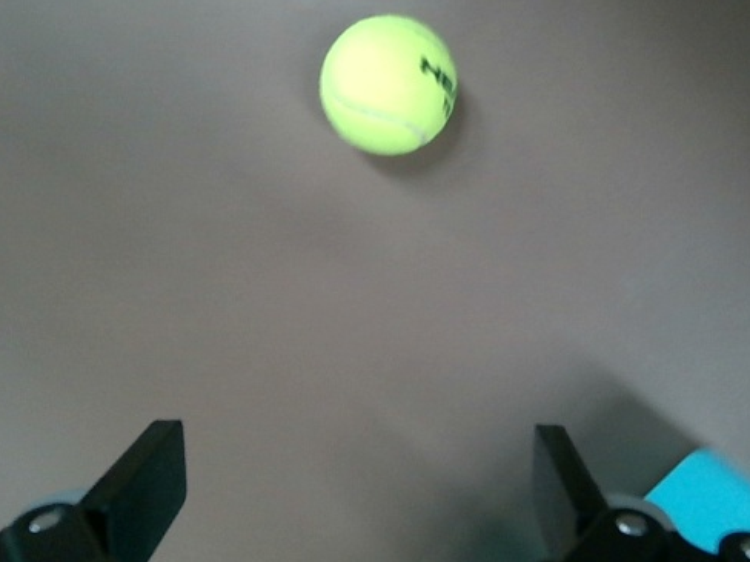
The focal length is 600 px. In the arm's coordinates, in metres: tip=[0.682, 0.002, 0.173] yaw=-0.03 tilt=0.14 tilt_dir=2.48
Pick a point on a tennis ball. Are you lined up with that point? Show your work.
Tennis ball: at (388, 72)
Going straight down, the gripper lands at: (415, 317)
Gap right in the picture ≈ -0.007 m
Gap up in the picture ≈ 0.123 m
Picture right, in the arm's axes = (cos(yaw), sin(yaw)) = (cos(-0.03), sin(-0.03)) = (1.000, -0.030)
Picture up, in the arm's axes = (-sin(yaw), cos(yaw)) = (0.030, 1.000)
Move = gap right × picture right + gap up × picture up = -0.007 × (1.000, -0.030) + 0.123 × (0.030, 1.000) = (-0.003, 0.123) m
Goal = tip + move = (0.682, 0.002) + (-0.003, 0.123) = (0.679, 0.125) m
Distance to move = √((-0.003)² + 0.123²) = 0.123 m
Lined up (within 0.02 m)? 0.123 ≥ 0.02, so no
